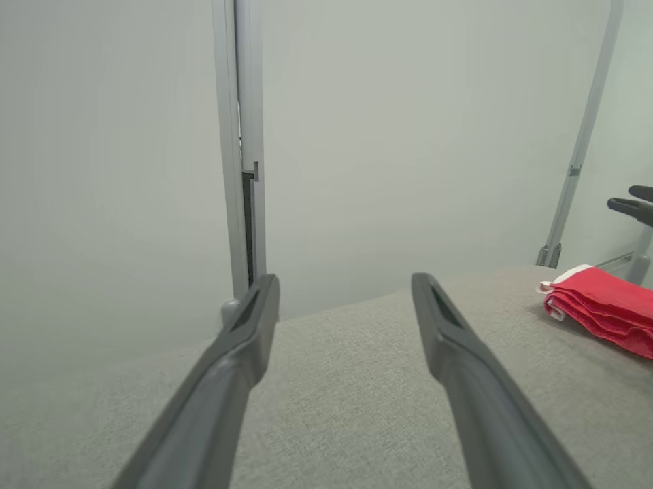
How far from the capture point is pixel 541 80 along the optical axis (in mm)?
841

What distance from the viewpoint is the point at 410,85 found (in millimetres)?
680

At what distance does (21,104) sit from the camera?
442 millimetres

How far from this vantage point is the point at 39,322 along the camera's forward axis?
52.6 cm

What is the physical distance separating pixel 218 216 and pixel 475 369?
1.907 feet

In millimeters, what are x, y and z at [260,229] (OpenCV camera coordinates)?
(-123, -28, 644)

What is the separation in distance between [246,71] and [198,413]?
1.918 feet

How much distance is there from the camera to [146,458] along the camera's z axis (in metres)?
0.053

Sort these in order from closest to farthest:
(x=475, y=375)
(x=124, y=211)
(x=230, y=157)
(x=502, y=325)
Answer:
(x=475, y=375), (x=502, y=325), (x=124, y=211), (x=230, y=157)

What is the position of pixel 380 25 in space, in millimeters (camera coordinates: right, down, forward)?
(99, -400, 613)

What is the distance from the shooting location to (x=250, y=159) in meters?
0.596

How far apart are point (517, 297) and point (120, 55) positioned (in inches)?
24.74

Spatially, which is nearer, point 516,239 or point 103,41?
point 103,41

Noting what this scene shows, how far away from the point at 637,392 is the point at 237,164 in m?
0.597

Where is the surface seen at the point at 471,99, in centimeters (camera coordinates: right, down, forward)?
(33.5, -33.7, 76.0)

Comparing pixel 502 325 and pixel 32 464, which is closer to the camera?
pixel 32 464

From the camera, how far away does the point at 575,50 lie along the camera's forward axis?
862 mm

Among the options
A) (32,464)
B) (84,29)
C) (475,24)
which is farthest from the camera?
(475,24)

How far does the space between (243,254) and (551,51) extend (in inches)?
36.28

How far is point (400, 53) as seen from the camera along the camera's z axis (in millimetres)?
648

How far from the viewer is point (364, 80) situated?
635 mm

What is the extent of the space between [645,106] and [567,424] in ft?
4.071

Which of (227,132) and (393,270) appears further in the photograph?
(393,270)
